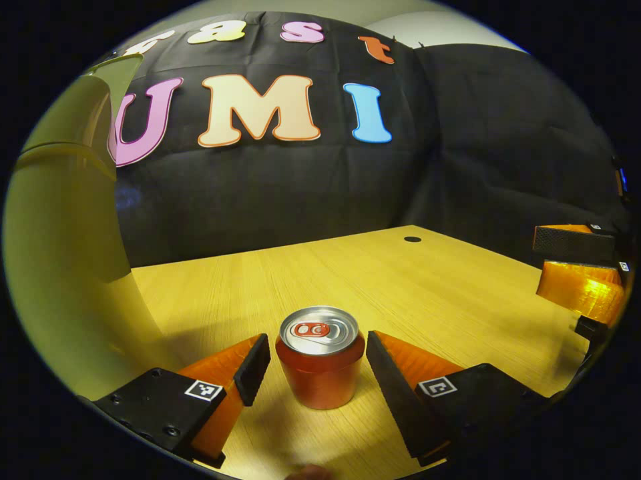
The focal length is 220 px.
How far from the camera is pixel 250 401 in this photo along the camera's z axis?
0.078 metres

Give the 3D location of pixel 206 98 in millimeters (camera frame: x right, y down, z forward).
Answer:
(-308, -448, 400)

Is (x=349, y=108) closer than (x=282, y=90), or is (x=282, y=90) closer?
(x=282, y=90)

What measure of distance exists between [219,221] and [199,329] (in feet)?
1.223

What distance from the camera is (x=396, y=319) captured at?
0.272m

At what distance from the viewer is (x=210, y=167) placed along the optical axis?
481 mm

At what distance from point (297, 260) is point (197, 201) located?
32.4 cm

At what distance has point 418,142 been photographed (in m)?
0.711

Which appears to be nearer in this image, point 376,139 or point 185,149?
point 185,149

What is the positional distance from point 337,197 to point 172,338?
601 millimetres

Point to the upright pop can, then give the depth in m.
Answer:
[320, 357], 0.097 m

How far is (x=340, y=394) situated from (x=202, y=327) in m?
0.232

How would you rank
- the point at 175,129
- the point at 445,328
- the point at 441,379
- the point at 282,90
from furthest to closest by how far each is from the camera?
the point at 282,90 > the point at 175,129 > the point at 445,328 > the point at 441,379

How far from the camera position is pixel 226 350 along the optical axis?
4.20 inches

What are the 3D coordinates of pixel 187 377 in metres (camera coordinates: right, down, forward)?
(-0.060, 0.070, 0.063)

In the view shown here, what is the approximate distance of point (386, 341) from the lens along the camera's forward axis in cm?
12.0

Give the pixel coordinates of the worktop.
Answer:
[424,287]

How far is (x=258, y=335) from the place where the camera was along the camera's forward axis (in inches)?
5.34

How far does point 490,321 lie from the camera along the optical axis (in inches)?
8.80
